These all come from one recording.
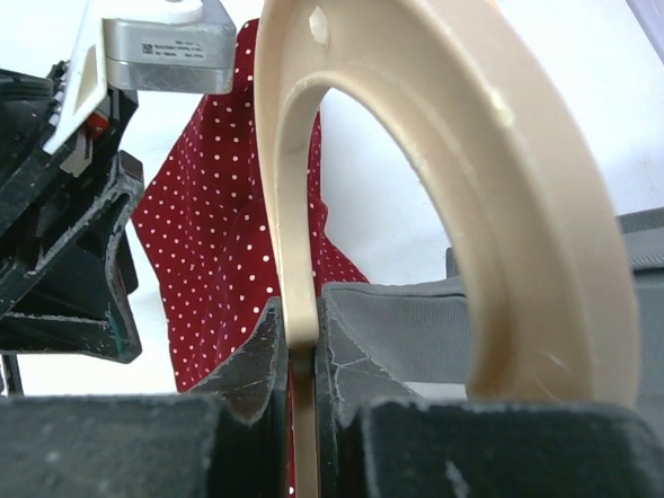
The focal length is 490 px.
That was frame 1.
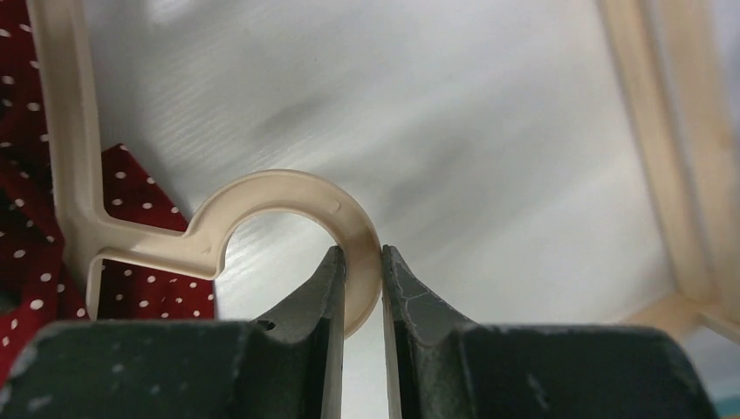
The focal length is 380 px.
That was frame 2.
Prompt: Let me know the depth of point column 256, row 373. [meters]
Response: 0.038 m

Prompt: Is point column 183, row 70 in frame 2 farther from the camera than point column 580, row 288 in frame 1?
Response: Yes

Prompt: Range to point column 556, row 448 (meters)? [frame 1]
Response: 0.033 m

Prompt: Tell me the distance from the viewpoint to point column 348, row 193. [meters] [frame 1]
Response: 0.449 m

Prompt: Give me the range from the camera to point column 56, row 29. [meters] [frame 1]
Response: 0.454 m

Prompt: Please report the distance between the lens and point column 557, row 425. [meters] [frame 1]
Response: 0.034 m

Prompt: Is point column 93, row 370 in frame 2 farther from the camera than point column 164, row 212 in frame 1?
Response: No

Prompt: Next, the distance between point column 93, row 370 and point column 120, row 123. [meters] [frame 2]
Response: 0.179 m

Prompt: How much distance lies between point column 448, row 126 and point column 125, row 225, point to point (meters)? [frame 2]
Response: 0.157 m

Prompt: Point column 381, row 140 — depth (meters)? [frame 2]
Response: 0.198 m

